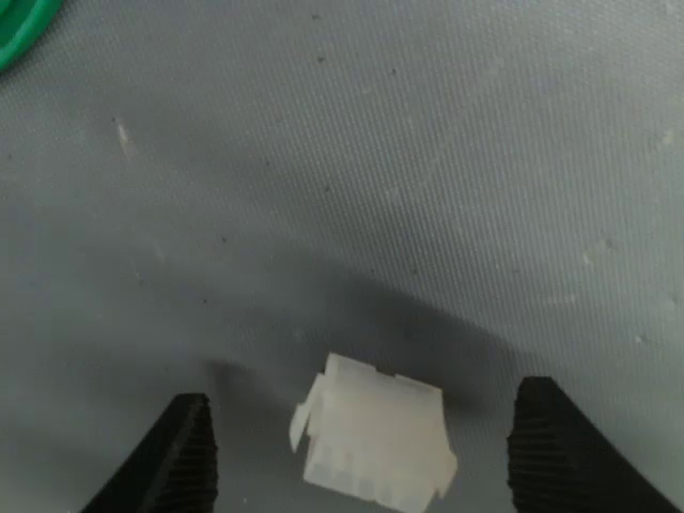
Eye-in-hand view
distance from camera to the spot at pixel (638, 326), in inches? 4.4 inches.
distance from camera to the spot at pixel (532, 316), in inches? 4.4 inches.
distance from camera to the spot at pixel (323, 19), in inches? 3.7 inches.
distance from camera to the spot at pixel (250, 250), in inches? 4.4 inches.
distance from camera to the spot at pixel (561, 307), in inches? 4.4 inches.
distance from camera to the spot at pixel (514, 362), in inches? 4.6 inches.
Quick one: depth of the spot at pixel (180, 316), in inches? Maybe 4.7 inches.
Distance of the spot at pixel (561, 307) relative to the spot at pixel (250, 250), in inches? Around 2.1 inches.
